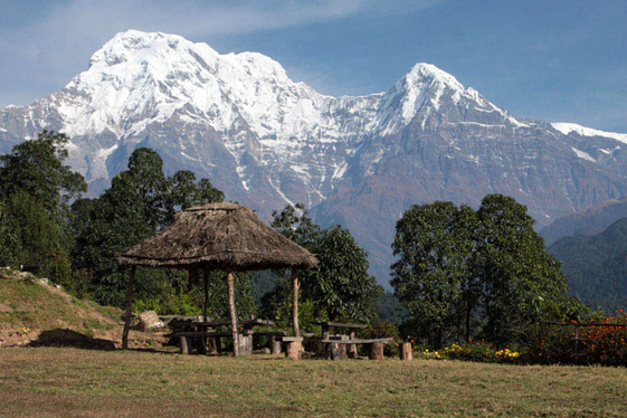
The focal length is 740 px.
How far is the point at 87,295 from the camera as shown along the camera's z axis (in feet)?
138

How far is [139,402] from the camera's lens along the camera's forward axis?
1246cm

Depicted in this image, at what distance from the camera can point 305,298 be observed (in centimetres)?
3364

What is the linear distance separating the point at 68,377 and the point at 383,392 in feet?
20.2

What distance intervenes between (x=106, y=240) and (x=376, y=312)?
2139 centimetres

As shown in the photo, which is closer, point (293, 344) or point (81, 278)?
point (293, 344)

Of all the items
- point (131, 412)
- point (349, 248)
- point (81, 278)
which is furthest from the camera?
point (81, 278)

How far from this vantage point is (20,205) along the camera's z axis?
50138 millimetres

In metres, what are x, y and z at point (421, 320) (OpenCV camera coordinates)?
(5.09, 5.21, 34.80)

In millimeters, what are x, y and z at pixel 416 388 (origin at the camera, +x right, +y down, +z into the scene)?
(1948, 3388, 14083)

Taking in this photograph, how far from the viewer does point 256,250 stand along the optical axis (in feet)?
66.2

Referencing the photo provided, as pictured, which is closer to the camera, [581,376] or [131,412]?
[131,412]

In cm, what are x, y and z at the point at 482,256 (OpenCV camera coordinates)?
(817, 231, 3566)

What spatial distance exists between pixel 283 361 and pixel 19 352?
649cm

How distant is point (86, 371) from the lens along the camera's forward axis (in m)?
15.6

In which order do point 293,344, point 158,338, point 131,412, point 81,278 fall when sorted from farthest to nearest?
point 81,278 → point 158,338 → point 293,344 → point 131,412

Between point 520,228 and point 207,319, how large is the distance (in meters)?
18.9

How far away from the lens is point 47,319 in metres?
23.8

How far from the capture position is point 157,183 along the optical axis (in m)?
54.6

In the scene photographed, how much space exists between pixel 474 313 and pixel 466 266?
5.80 meters

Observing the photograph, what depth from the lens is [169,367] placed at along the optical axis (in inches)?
664

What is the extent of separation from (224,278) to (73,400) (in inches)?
1446

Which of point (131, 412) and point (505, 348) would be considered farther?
point (505, 348)
